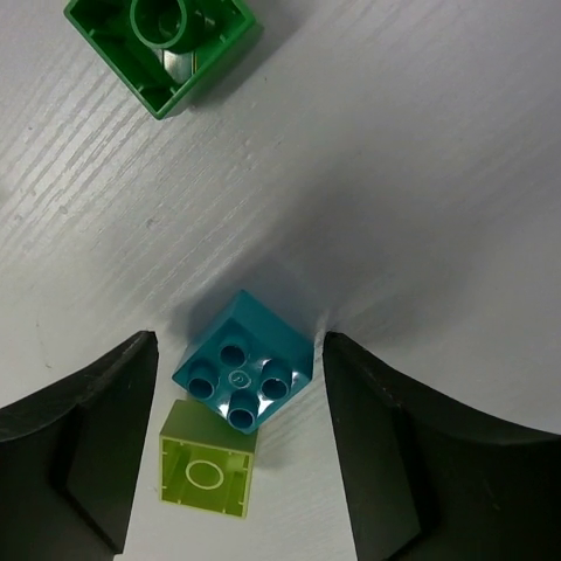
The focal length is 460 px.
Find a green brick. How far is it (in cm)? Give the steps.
Location: (205, 455)
Endpoints: (161, 451), (253, 464)
Span in the image = √((253 - 161)² + (464 - 451)²) = 93 px
Physical span ≈ 3.1 cm
Distance = focal length · physical span / span in the image = 460 · 3.1 / 93 = 15.3 cm
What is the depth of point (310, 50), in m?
0.117
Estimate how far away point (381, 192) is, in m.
0.128
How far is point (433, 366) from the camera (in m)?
0.147
